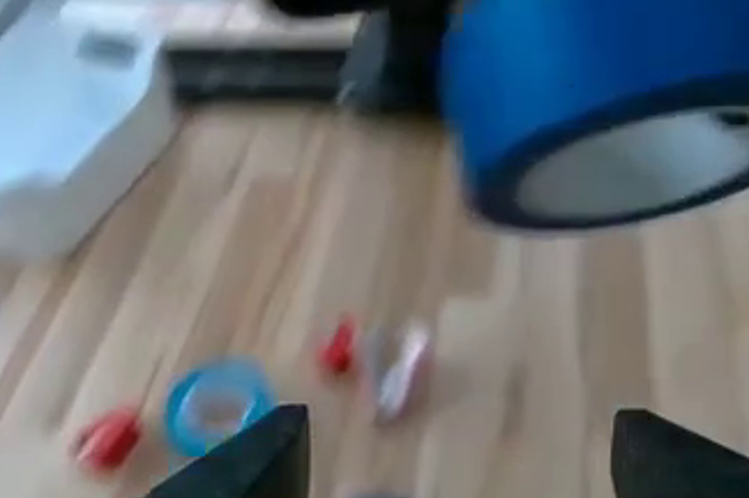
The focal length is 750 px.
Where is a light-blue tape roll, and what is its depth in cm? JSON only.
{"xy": [217, 404], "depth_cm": 44.9}
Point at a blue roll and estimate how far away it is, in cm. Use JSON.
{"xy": [648, 56], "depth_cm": 9.2}
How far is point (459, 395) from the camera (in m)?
0.463
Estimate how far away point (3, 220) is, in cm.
52.3
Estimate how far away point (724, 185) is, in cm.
13.4
